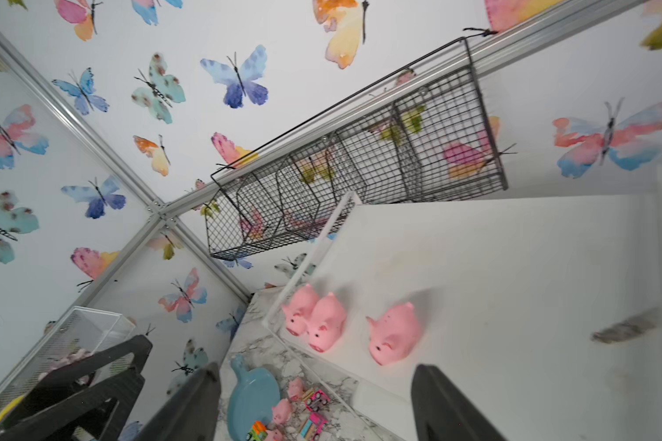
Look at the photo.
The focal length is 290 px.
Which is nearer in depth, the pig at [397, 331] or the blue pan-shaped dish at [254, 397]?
The pig.
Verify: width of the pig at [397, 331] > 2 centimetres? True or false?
True.
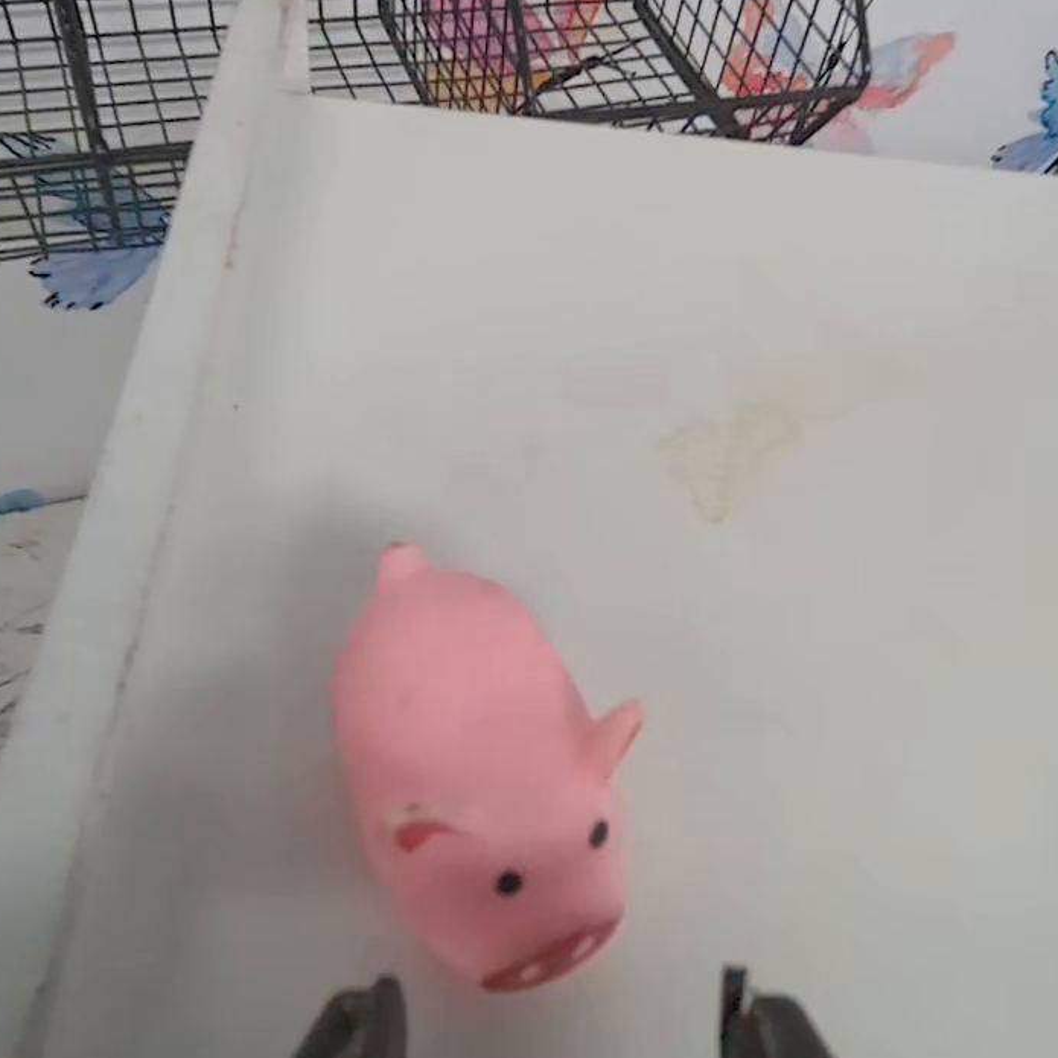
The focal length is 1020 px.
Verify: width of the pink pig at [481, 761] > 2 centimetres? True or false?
True.
